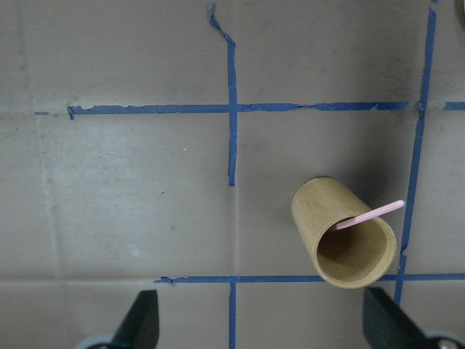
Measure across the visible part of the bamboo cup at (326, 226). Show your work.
Physical size ≈ 14.4 cm
Edge pixels: (293, 196), (382, 275)
Apparent size = sqrt((382 - 293)^2 + (275 - 196)^2) = 119 px
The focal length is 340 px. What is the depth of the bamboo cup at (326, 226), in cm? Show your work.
Distance from the camera = focal length * physical size / apparent size = 340 * 14.4 / 119 = 41.1 cm
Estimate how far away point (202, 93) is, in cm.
41.7
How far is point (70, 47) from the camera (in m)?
0.404
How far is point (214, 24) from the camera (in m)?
0.397
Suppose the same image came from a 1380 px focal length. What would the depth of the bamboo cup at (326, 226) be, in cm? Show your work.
Distance from the camera = focal length * physical size / apparent size = 1380 * 14.4 / 119 = 167.0 cm
